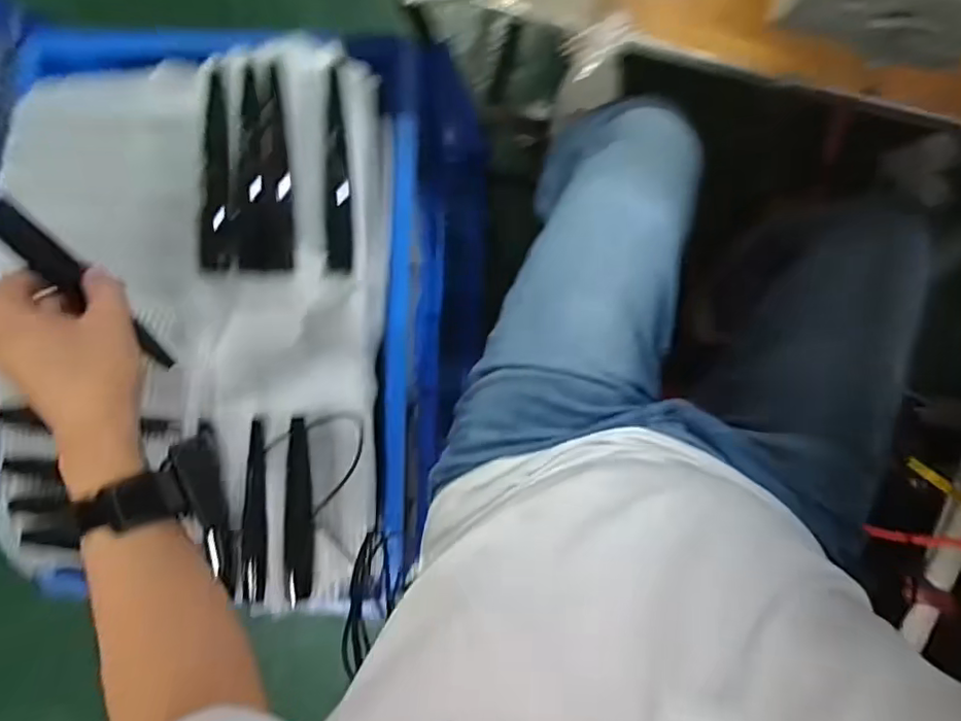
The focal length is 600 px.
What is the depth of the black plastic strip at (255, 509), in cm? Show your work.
Endpoints: (254, 418), (254, 603)
Real size ≈ 17.3 cm
Apparent size = 603 - 418 = 185 px
Depth = focal length · real size / apparent size = 600 · 17.3 / 185 = 56.1 cm
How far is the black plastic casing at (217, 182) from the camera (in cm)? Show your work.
Endpoints: (216, 69), (214, 272)
Real size ≈ 17.8 cm
Apparent size = √((216 - 214)² + (272 - 69)²) = 203 px
Depth = focal length · real size / apparent size = 600 · 17.8 / 203 = 52.6 cm
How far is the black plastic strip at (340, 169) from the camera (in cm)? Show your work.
Endpoints: (337, 68), (337, 272)
Real size ≈ 18.3 cm
Apparent size = 272 - 68 = 204 px
Depth = focal length · real size / apparent size = 600 · 18.3 / 204 = 53.8 cm
